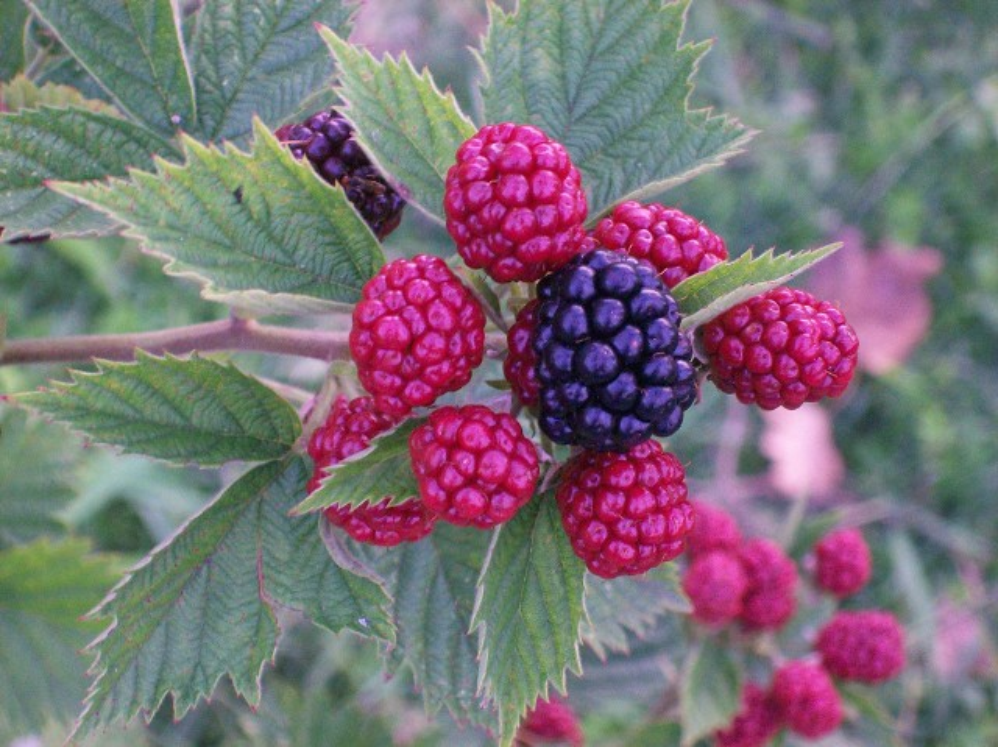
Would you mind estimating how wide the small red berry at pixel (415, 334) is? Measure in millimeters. roughly 16 mm
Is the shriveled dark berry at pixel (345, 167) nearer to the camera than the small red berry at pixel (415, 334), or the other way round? the small red berry
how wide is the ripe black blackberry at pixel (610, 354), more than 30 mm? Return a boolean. false
